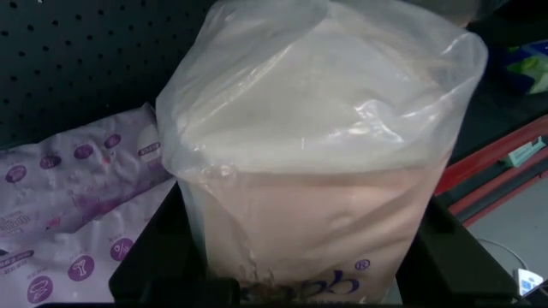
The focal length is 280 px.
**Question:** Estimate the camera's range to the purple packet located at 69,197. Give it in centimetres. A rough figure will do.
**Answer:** 29

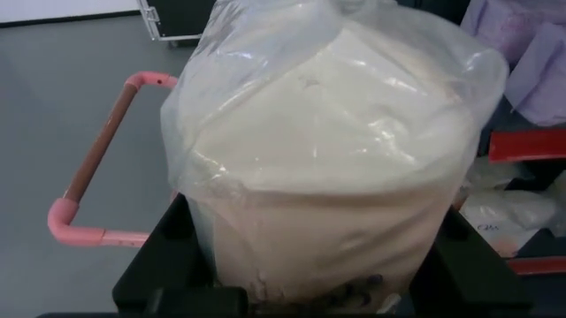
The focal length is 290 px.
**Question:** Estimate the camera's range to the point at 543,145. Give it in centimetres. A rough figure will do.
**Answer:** 38

